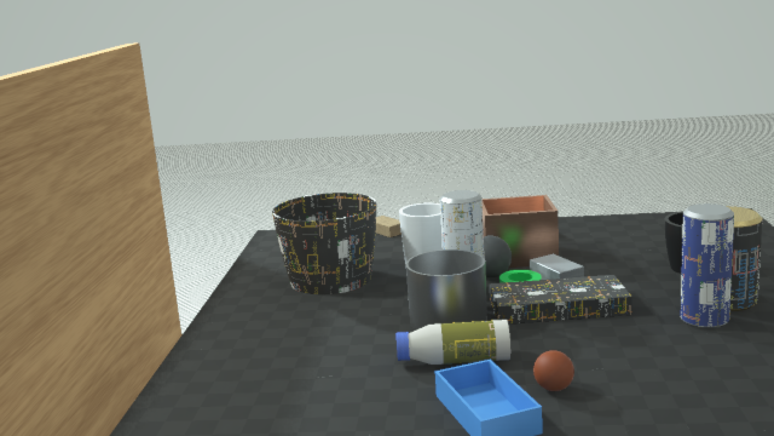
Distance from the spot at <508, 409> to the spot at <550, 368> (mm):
59 mm
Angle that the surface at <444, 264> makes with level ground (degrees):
90 deg
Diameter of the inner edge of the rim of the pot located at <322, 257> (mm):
138 mm
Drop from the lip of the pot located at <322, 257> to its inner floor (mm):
105 mm
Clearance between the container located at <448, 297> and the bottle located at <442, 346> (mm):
44 mm
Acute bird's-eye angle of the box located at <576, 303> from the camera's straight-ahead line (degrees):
90 deg
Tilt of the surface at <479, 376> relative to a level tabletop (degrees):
90 deg
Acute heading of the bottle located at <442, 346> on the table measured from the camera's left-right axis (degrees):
0 deg
